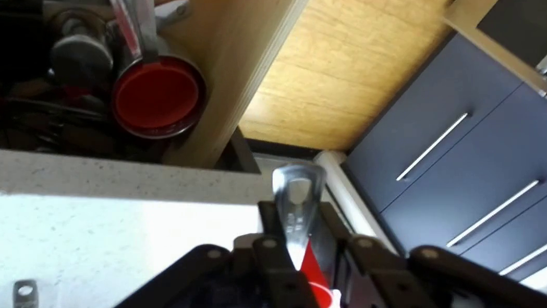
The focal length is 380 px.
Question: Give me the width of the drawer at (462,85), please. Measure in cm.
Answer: 26.3 centimetres or so.

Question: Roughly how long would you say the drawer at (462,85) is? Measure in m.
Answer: around 0.649 metres

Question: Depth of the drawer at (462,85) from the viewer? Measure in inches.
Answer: Maybe 50.5 inches.

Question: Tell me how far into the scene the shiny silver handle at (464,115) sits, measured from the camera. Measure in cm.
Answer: Its depth is about 128.0 centimetres.

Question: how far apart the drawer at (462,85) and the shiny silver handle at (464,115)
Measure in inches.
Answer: It comes to 4.0 inches.

